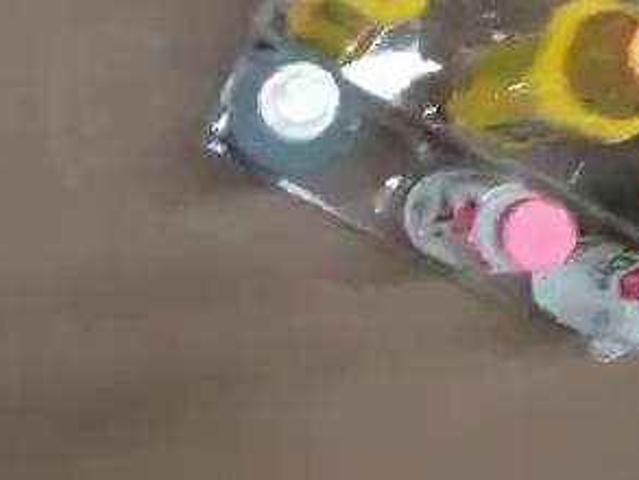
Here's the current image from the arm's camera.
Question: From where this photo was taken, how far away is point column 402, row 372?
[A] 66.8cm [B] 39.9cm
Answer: [A]

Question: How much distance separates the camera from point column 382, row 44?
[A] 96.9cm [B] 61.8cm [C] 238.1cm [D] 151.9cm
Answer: [B]

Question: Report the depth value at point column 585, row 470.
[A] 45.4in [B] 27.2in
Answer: [B]

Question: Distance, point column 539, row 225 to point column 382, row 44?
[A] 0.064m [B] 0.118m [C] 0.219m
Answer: [C]

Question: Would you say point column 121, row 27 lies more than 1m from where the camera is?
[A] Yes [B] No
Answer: [B]

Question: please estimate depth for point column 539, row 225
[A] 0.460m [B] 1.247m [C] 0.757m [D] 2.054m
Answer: [A]

